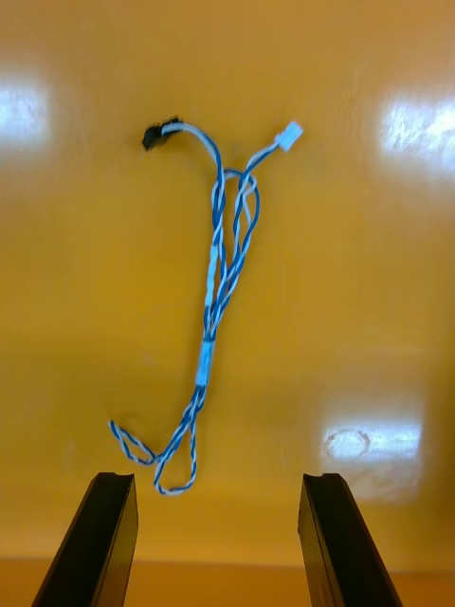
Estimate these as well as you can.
How far does the camera sit from the point at (336, 174)?
Options: 44 cm | 29 cm | 20 cm | 13 cm
13 cm
In this picture, how far from the camera is the point at (51, 64)?
Options: 12 cm | 24 cm | 17 cm | 8 cm
12 cm
From the camera's viewpoint, is the point at (85, 406) closer in than the point at (63, 100)?
Options: No | Yes
No
Where along the depth axis is the point at (254, 348), counting from the camera?
Options: 15 cm | 9 cm
15 cm
What's the depth of the point at (230, 168) in this frame?
Options: 28 cm | 13 cm
13 cm
